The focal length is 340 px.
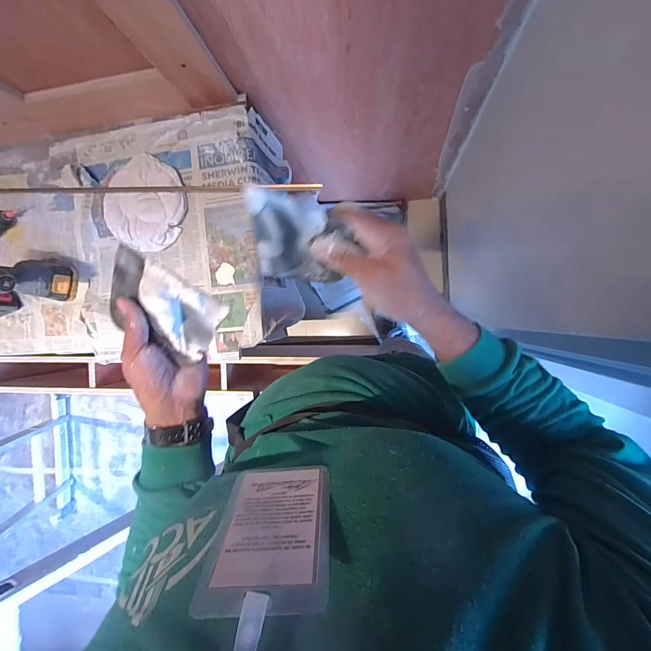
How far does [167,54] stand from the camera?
22.74 inches

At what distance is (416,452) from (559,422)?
0.574 ft

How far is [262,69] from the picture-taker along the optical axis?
0.65 meters

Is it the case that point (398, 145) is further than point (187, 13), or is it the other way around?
point (398, 145)

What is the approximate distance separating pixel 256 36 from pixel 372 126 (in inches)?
14.84

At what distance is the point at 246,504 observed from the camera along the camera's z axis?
0.23m

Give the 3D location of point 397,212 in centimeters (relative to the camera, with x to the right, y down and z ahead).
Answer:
(29.0, -45.6, 136.5)

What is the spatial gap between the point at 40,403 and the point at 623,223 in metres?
2.38

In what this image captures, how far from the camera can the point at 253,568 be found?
0.19m

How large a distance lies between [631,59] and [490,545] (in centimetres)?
63.6

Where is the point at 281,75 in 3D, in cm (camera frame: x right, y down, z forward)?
(-8.7, -49.2, 66.5)

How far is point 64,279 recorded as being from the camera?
2.552 ft

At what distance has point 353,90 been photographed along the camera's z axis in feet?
2.39

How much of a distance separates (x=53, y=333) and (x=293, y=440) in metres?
0.81

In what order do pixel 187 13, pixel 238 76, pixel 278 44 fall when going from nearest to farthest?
pixel 187 13 → pixel 278 44 → pixel 238 76

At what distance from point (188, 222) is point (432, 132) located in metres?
0.68

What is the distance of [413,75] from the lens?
0.69 meters

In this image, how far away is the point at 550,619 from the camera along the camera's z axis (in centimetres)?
15.2

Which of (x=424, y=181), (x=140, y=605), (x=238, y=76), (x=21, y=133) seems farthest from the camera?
(x=424, y=181)

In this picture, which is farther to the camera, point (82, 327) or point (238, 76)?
point (82, 327)

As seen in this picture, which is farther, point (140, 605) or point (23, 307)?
point (23, 307)

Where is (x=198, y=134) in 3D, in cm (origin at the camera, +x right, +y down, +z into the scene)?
(-27.3, -41.1, 72.6)

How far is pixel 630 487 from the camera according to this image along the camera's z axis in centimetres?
25.1
